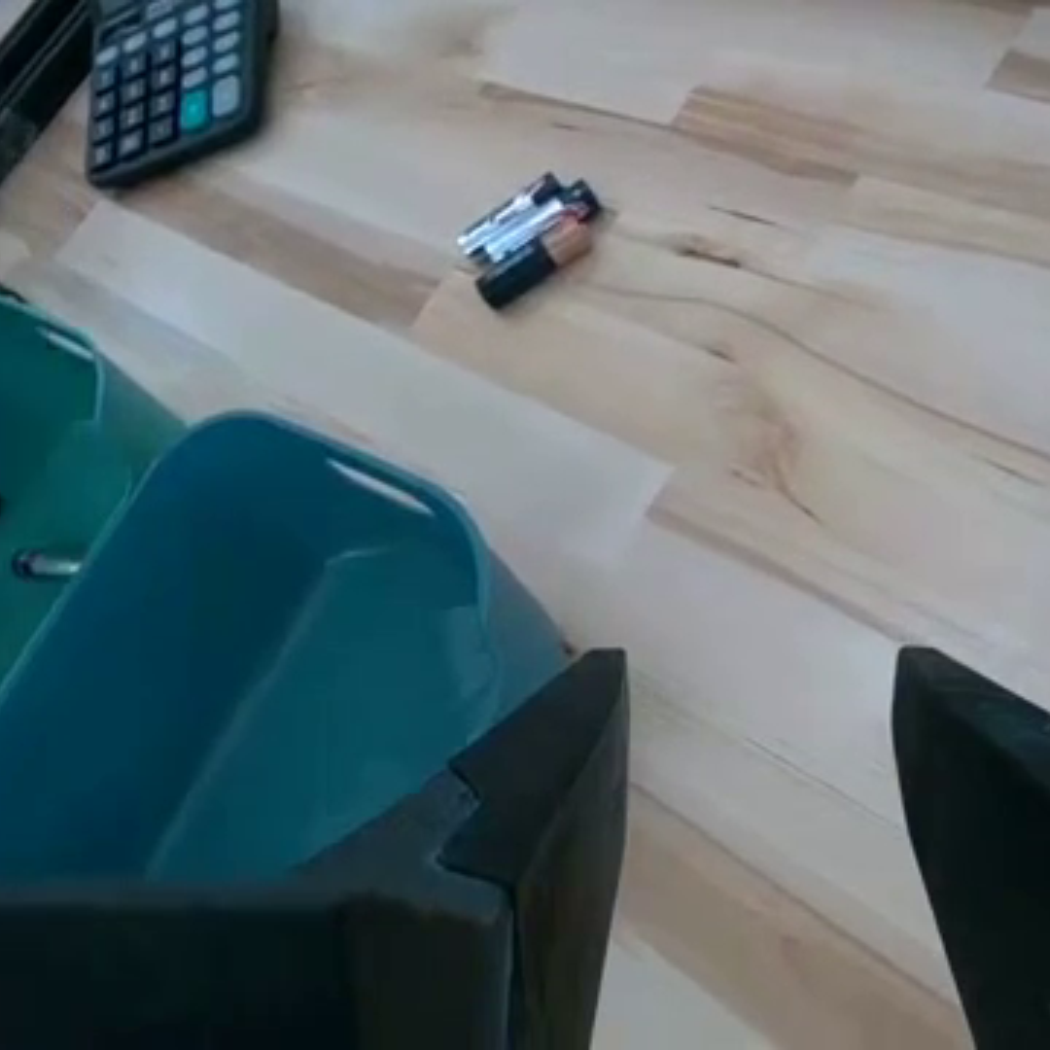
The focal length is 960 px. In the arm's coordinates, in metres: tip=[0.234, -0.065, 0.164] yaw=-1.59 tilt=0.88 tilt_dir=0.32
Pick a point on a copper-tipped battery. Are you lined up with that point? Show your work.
Copper-tipped battery: pixel (567, 243)
Spot straight below the gripper: (951, 870)
Gap right in the image ≈ -0.117 m
Gap up in the image ≈ 0.244 m
Image right, in the arm's axes = (cos(yaw), sin(yaw)) = (cos(-1.59), sin(-1.59)) = (-0.019, -1.000)
Image up, in the arm's axes = (-sin(yaw), cos(yaw)) = (1.000, -0.019)
Move = gap right × image right + gap up × image up = -0.117 × (-0.019, -1.000) + 0.244 × (1.000, -0.019) = (0.246, 0.112) m
Target = tip + move = (0.234, -0.065) + (0.246, 0.112) = (0.480, 0.047) m
Distance to move = √(0.246² + 0.112²) = 0.270 m
Lined up (within 0.02 m)? 0.270 ≥ 0.02, so no
